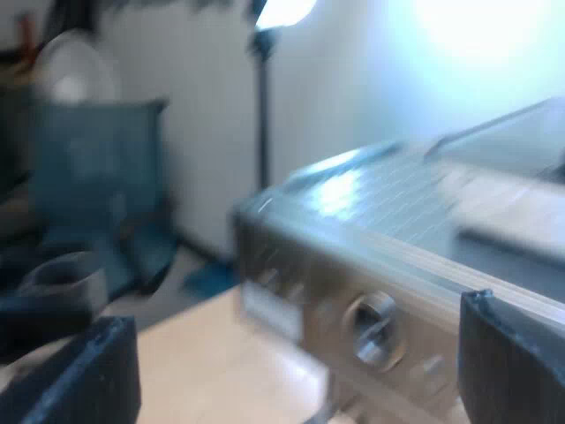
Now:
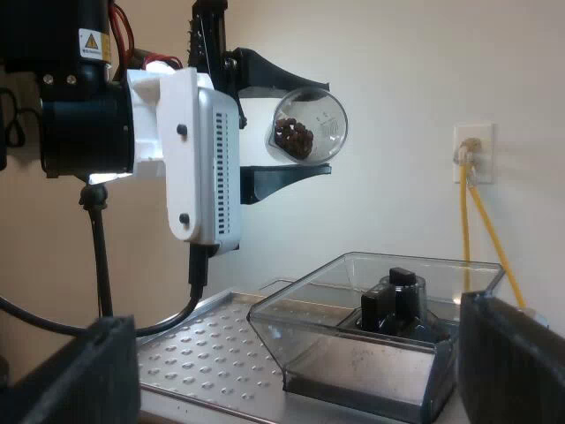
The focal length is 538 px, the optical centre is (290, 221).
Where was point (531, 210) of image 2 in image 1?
out of view
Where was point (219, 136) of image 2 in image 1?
out of view
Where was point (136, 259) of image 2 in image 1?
[290, 115]
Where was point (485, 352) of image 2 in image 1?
on the gripper
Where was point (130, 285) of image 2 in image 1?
[282, 141]
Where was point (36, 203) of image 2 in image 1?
[201, 53]
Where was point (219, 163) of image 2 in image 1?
out of view
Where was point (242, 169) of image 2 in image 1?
out of view
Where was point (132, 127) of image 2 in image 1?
out of view
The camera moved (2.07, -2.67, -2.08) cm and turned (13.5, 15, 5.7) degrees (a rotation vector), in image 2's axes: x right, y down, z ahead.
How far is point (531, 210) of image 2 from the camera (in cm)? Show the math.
In image 1: out of view, so can't triangulate
Estimated depth ≈ 109.5 cm
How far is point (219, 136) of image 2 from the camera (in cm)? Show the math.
In image 1: out of view, so can't triangulate
Estimated depth ≈ 28.0 cm
